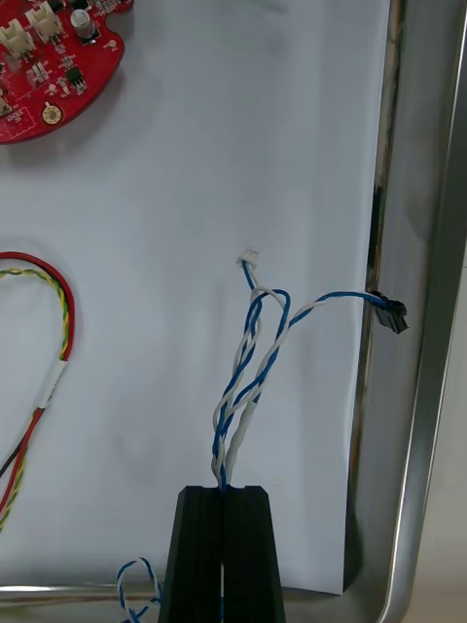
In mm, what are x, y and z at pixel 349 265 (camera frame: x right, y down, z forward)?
(52, -19, 159)

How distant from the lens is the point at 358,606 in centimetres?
17.5

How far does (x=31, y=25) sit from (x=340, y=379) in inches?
6.87

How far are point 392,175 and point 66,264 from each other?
13.4cm

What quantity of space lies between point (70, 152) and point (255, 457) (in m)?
0.15

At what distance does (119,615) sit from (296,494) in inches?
3.94

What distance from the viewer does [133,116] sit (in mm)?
144

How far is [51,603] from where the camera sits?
0.595 feet

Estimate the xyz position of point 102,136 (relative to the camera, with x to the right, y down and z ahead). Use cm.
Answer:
(-4.7, -6.6, 14.5)

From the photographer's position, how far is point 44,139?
0.475 feet

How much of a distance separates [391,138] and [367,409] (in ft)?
0.37

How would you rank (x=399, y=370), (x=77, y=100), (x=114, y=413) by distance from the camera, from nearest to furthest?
1. (x=77, y=100)
2. (x=399, y=370)
3. (x=114, y=413)

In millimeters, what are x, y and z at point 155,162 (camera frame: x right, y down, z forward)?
(-27, -58, 148)

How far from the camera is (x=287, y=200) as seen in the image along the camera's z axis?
0.500 feet

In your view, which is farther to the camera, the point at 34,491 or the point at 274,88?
the point at 34,491

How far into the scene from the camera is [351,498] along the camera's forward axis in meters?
0.18

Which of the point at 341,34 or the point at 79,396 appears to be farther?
the point at 79,396

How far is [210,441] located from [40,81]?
0.15 m

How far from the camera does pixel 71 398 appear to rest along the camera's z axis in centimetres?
16.8

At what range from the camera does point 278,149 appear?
0.487 ft

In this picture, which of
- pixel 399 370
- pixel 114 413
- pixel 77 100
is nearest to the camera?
pixel 77 100

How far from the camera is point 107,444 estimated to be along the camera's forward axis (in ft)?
0.57
